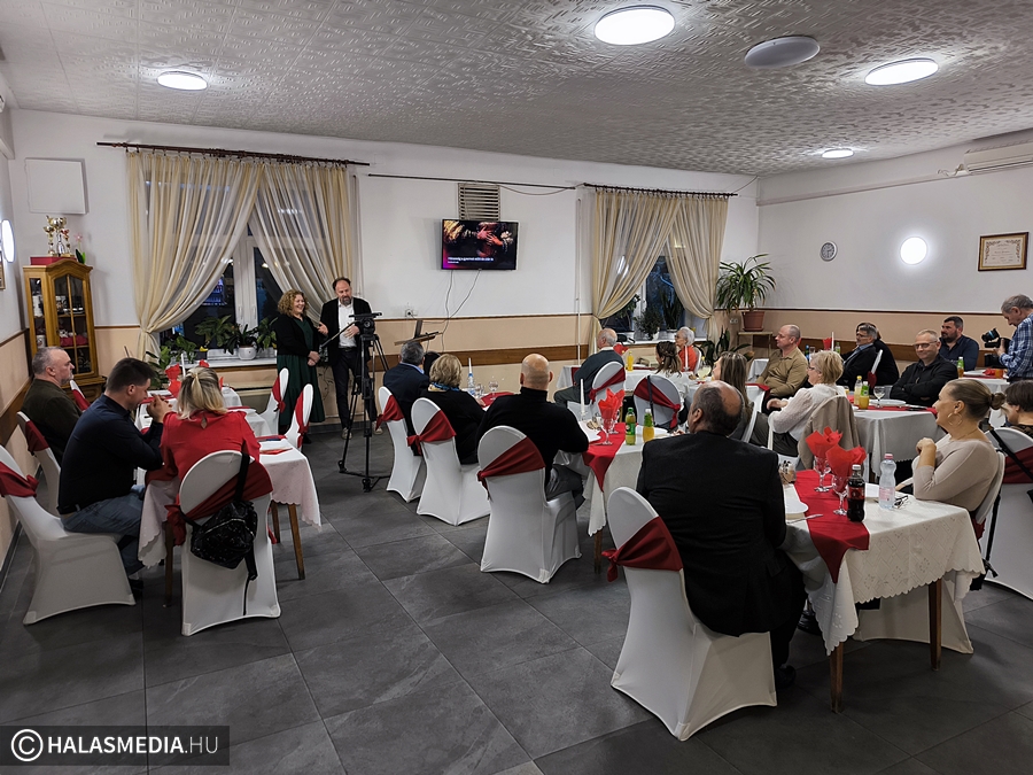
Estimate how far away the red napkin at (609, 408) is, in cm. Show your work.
Edges: (622, 389), (607, 428)
Physical size ≈ 24.6 cm
Apparent size = √((622 - 607)² + (428 - 389)²) = 42 px
Focal length ≈ 720 px
Distance from the camera = focal length × physical size / apparent size = 720 × 24.6 / 42 = 421.7 cm
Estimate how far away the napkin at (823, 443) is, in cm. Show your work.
Edges: (837, 431), (814, 456)
Physical size ≈ 15.2 cm
Apparent size = √((837 - 814)² + (456 - 431)²) = 34 px
Distance from the camera = focal length × physical size / apparent size = 720 × 15.2 / 34 = 321.9 cm
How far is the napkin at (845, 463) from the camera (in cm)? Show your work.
Edges: (826, 457), (866, 457)
Physical size ≈ 16.6 cm
Apparent size = 866 - 826 = 40 px
Distance from the camera = focal length × physical size / apparent size = 720 × 16.6 / 40 = 298.8 cm
